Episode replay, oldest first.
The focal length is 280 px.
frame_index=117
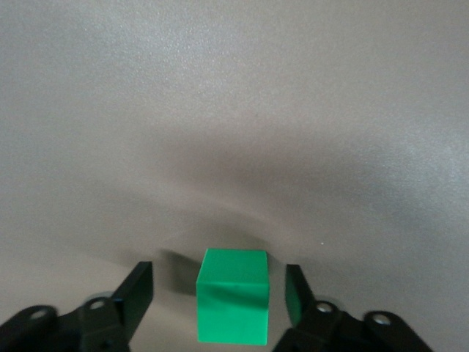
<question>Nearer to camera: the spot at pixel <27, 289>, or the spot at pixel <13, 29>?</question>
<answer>spot at pixel <13, 29></answer>
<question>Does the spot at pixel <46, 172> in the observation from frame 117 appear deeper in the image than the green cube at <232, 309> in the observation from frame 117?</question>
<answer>yep</answer>
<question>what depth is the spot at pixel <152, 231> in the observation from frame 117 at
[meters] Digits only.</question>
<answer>0.154</answer>
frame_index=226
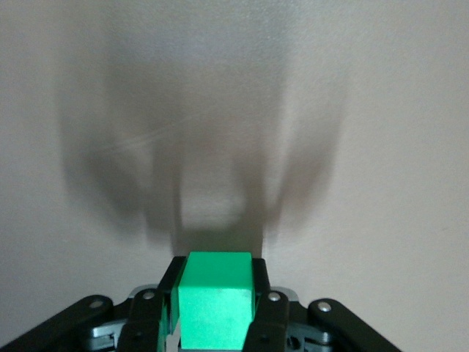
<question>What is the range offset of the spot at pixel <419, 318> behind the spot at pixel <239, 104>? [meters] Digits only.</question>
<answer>0.039</answer>
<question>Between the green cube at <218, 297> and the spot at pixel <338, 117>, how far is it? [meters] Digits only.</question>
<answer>0.103</answer>
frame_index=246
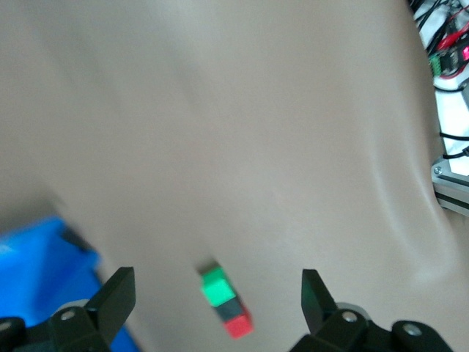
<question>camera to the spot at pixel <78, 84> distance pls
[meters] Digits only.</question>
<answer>0.371</answer>
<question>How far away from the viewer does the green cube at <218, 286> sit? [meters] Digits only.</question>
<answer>0.427</answer>
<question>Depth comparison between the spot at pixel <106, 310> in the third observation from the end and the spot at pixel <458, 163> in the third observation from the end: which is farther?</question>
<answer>spot at pixel <458, 163> in the third observation from the end</answer>
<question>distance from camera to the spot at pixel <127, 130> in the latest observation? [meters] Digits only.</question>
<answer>0.390</answer>
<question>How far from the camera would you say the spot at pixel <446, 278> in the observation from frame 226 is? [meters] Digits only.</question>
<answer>0.171</answer>
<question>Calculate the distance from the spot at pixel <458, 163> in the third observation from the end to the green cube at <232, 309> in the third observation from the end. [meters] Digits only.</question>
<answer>0.128</answer>
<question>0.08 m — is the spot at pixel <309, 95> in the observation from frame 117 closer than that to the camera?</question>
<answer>nope</answer>
